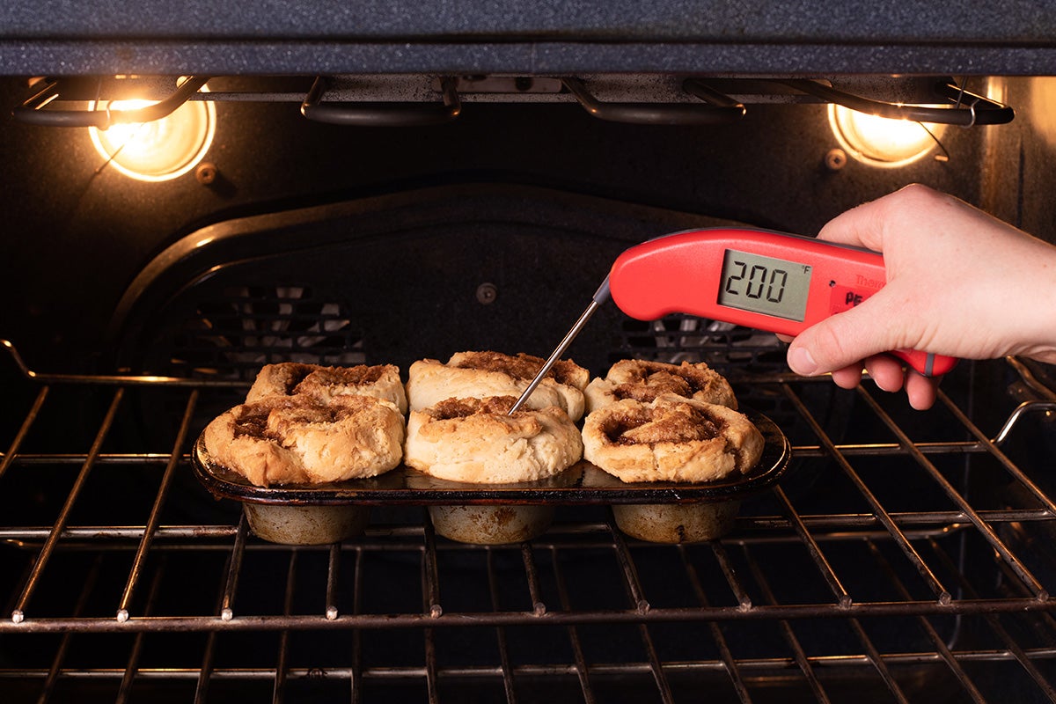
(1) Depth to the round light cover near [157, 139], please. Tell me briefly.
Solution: 0.838 metres, roughly.
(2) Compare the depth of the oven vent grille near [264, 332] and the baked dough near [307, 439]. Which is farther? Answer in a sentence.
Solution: The oven vent grille sits farther back.
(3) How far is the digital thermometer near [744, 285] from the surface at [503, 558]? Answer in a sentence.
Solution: That's roughly 0.300 metres.
